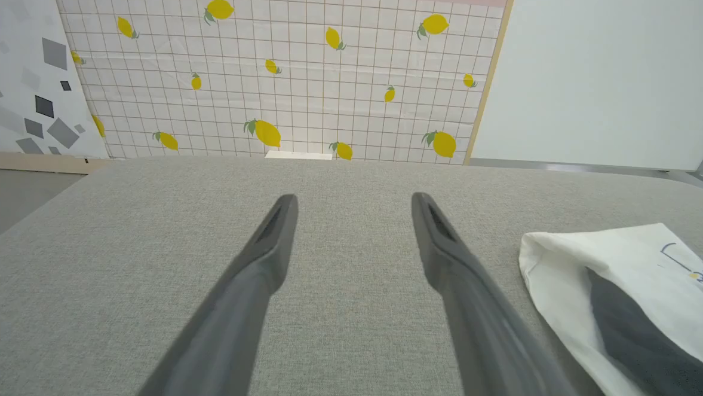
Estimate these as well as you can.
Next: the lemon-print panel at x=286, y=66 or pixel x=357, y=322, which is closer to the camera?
pixel x=357, y=322
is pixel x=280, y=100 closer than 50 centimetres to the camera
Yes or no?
no
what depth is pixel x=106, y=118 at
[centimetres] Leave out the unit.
92.8
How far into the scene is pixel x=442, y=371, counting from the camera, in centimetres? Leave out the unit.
21.3
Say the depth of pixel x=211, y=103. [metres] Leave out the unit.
0.910
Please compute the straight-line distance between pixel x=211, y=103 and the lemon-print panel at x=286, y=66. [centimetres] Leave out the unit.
27.4
